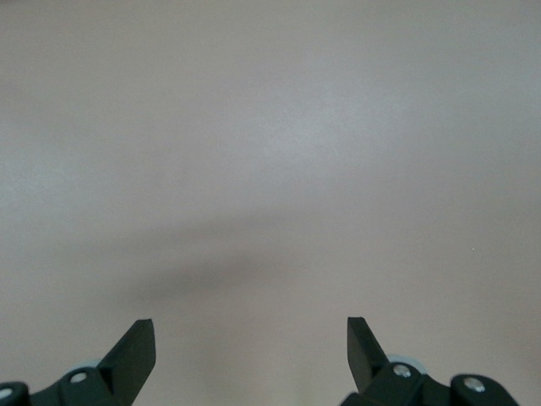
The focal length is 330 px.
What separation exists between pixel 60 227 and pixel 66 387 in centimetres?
63.5

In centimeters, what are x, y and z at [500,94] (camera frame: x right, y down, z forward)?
(42.7, -20.6, 60.8)

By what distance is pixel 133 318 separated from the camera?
64.6 cm

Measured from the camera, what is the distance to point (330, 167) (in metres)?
0.622

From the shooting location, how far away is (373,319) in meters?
0.649

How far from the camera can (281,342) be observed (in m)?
0.653

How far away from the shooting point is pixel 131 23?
594 mm

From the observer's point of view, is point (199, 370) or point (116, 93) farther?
point (199, 370)

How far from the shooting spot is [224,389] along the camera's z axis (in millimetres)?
660

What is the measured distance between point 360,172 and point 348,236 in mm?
124

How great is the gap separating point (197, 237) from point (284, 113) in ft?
0.944

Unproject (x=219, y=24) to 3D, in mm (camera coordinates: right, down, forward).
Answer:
(-97, -330, 595)

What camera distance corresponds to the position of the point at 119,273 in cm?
64.0

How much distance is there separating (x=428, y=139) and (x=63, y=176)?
69.9 centimetres

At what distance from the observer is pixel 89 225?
2.069ft

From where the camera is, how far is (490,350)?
0.655 m

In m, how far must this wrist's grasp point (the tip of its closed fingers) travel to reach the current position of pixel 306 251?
0.479

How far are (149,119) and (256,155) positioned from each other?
8.34 inches

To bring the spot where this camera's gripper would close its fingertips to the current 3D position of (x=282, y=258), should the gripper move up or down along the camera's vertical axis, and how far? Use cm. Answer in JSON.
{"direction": "down", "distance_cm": 4.5}

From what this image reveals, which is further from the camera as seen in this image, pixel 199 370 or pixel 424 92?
pixel 199 370

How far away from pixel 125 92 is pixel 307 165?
366 millimetres

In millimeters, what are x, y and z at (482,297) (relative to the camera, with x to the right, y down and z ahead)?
(418, 185, 646)

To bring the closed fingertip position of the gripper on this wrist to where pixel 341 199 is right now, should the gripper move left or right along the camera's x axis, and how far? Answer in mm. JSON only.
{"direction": "right", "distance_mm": 142}

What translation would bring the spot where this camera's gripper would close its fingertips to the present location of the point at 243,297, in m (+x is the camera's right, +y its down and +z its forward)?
(-0.047, 0.124, 0.481)
